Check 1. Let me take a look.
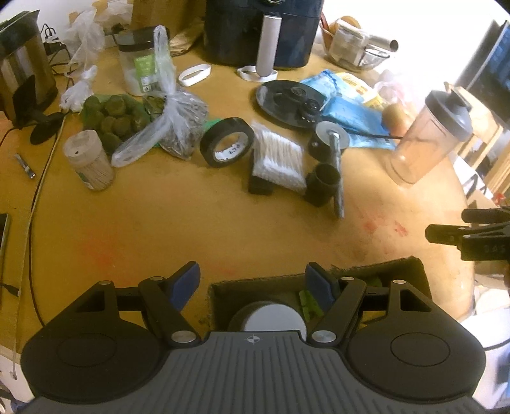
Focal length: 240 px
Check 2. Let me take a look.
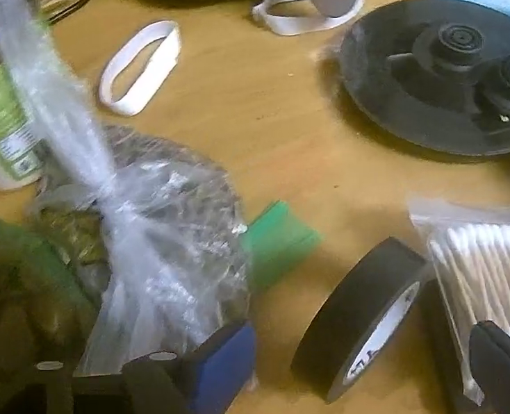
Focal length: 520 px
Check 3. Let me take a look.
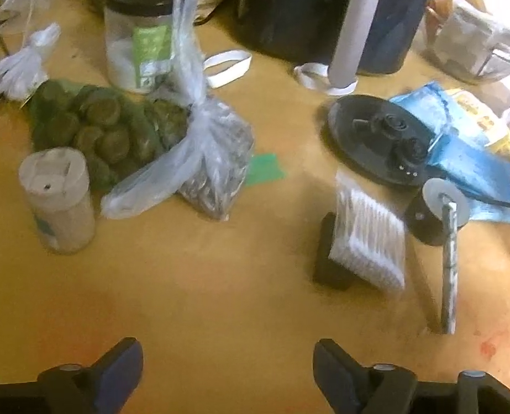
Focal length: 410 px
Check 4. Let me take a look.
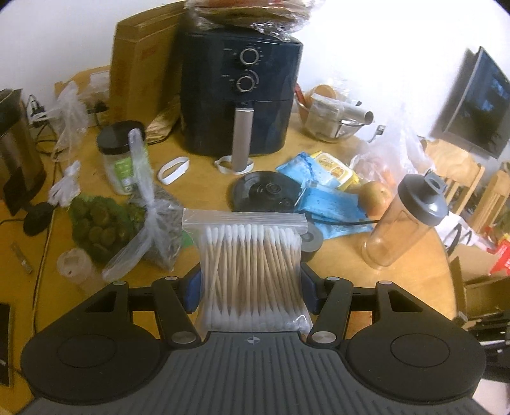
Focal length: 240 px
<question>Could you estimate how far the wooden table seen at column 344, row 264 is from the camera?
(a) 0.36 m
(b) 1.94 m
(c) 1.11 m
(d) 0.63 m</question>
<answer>(a)</answer>
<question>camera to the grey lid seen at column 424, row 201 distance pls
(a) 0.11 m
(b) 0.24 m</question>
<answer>(b)</answer>
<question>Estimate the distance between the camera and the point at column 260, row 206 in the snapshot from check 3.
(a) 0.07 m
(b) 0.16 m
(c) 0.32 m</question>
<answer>(c)</answer>
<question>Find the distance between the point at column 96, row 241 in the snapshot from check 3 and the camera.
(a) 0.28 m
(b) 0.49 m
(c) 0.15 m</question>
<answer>(a)</answer>
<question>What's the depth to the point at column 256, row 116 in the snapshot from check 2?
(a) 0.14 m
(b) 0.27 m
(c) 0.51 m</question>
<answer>(b)</answer>
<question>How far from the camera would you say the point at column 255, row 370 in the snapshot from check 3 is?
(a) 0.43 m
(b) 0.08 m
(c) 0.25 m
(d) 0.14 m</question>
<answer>(c)</answer>
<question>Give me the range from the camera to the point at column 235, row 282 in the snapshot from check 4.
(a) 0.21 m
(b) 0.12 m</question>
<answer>(b)</answer>
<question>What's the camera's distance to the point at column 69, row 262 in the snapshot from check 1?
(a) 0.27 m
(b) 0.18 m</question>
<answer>(b)</answer>
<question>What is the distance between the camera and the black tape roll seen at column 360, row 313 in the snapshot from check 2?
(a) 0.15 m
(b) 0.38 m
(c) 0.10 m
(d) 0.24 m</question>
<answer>(a)</answer>
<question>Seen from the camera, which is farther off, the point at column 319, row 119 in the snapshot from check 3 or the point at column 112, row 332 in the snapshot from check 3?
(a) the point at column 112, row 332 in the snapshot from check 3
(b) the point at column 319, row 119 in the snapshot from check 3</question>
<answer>(b)</answer>
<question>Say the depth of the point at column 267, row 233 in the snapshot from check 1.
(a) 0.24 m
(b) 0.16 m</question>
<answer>(a)</answer>
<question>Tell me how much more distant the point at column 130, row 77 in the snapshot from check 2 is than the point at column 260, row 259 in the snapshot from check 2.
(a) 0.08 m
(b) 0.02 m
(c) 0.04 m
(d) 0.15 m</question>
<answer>(a)</answer>
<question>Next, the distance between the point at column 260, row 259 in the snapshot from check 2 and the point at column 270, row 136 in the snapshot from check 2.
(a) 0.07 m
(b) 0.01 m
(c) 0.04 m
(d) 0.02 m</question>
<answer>(a)</answer>
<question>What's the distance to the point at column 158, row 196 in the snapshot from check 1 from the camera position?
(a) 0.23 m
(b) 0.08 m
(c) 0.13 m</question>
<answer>(a)</answer>
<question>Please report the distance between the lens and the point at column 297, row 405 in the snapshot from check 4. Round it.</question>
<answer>0.04 m</answer>
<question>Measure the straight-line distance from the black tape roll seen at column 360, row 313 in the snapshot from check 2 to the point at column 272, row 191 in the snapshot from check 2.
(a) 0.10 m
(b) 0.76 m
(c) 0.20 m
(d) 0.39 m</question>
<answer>(a)</answer>
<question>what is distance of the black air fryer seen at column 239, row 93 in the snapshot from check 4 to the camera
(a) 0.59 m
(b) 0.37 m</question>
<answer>(b)</answer>
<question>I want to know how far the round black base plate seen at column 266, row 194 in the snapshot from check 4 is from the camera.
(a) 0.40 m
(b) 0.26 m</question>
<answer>(a)</answer>
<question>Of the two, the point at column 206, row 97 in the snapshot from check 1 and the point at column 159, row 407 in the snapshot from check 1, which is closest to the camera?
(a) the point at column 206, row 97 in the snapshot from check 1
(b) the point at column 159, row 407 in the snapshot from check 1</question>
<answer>(b)</answer>
